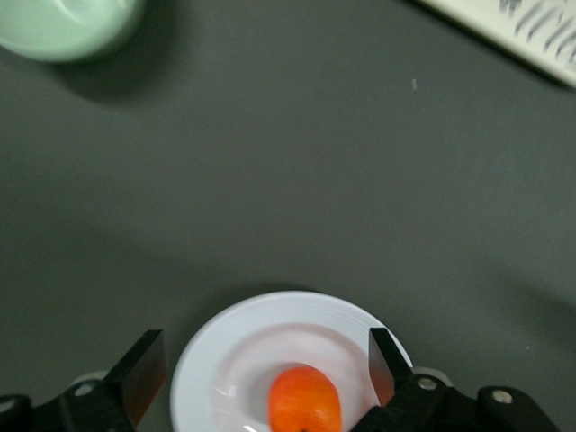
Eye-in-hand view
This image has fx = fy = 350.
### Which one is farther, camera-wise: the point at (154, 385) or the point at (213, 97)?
point at (213, 97)

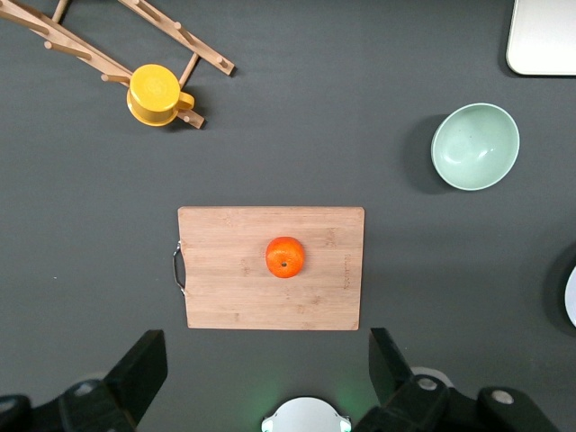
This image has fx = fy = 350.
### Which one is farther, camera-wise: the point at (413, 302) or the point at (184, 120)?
point at (413, 302)

